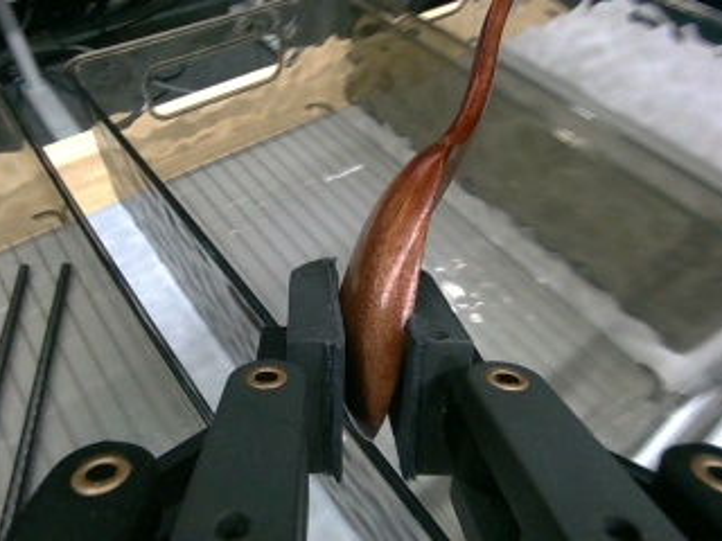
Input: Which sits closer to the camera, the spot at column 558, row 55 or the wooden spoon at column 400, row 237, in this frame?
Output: The wooden spoon at column 400, row 237
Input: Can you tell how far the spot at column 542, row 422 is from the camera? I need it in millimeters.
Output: 64 millimeters
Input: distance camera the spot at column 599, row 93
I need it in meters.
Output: 0.367 meters
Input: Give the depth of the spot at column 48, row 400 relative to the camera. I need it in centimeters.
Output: 18.6 centimeters
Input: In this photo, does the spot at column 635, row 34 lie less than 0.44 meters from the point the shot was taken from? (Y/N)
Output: Y
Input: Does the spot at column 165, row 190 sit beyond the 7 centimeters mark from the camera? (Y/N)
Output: Y
